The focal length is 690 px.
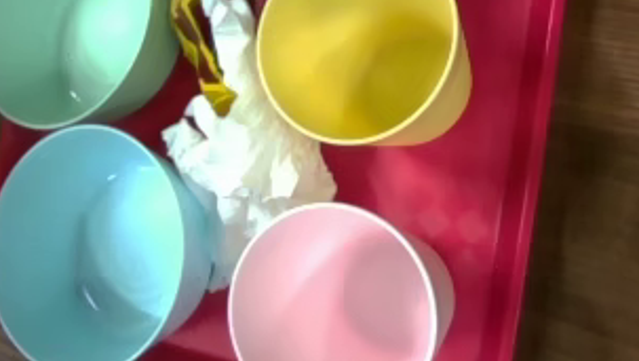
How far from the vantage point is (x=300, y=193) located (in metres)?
0.308

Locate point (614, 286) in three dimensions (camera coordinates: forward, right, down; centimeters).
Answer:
(28.0, 12.1, 4.3)

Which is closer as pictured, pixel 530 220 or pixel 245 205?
pixel 530 220

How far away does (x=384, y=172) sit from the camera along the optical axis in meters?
0.320

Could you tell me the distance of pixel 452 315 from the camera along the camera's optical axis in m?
0.302

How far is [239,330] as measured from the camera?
24.9 centimetres

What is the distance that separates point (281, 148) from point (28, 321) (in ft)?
0.538

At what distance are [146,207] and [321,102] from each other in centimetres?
13.6

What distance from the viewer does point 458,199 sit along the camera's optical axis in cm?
30.5

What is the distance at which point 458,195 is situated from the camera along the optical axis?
1.001 feet

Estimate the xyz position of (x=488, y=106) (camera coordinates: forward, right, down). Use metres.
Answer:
(0.303, 0.075, -0.033)

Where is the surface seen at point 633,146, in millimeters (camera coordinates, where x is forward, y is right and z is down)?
(280, 131, -14)

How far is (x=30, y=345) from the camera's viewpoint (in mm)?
340

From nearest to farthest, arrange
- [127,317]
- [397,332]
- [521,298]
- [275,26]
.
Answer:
[275,26] → [521,298] → [397,332] → [127,317]

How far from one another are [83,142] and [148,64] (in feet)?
0.170

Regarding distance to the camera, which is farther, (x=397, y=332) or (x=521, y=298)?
(x=397, y=332)

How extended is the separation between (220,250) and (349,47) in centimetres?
11.3

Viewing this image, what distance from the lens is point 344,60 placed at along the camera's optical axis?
29.9cm

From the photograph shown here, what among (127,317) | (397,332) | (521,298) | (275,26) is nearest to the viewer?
(275,26)

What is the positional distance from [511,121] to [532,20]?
0.046 metres

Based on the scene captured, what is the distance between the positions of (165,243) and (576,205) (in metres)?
0.205

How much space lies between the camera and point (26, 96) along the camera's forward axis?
37.2 cm

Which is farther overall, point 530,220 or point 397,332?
point 397,332
